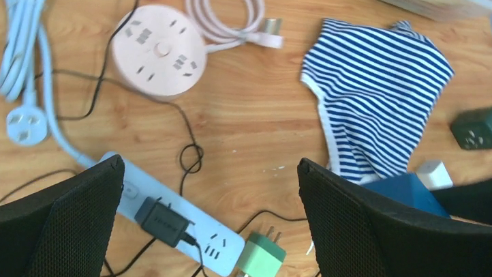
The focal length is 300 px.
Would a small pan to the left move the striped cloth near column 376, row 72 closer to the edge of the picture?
yes
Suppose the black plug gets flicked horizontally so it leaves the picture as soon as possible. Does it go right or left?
left
